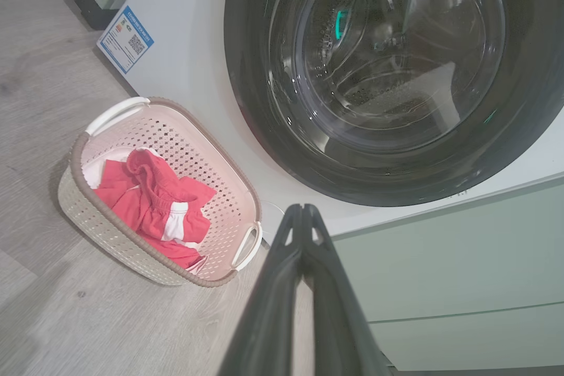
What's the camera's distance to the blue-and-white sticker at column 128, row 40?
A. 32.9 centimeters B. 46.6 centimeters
B
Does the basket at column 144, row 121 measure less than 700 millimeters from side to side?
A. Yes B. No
A
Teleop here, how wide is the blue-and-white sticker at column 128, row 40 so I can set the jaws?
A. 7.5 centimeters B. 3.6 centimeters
A
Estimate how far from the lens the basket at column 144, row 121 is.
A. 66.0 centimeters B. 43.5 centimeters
B
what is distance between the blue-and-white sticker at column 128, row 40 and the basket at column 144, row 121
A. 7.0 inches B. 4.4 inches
A
